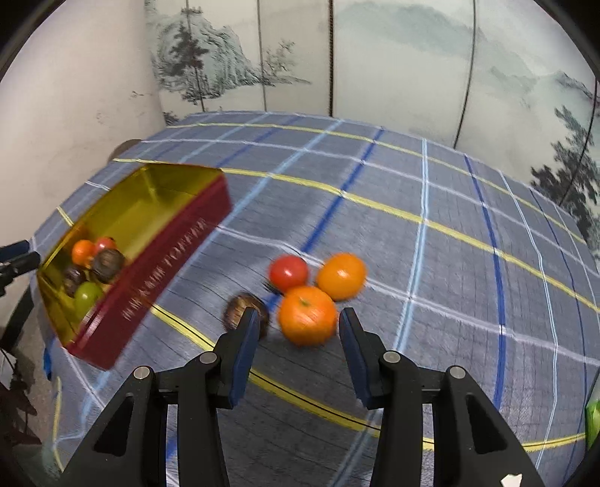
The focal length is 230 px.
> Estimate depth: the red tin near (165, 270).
180 millimeters
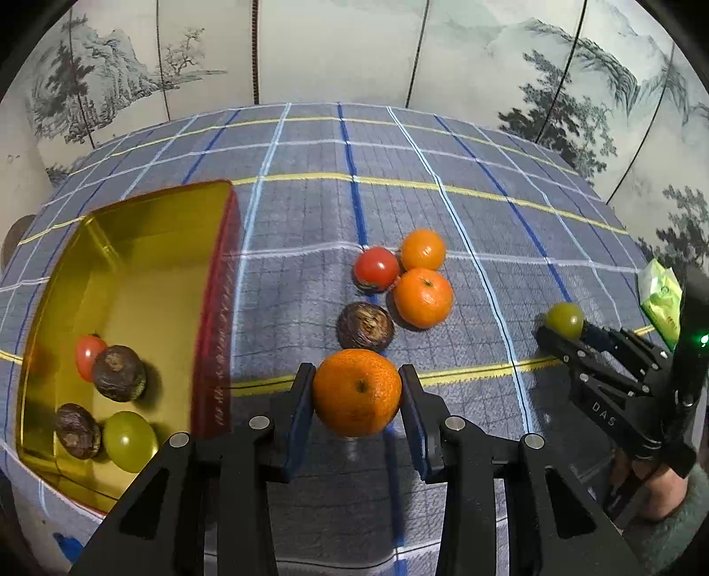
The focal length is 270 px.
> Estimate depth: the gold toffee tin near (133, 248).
196 millimeters
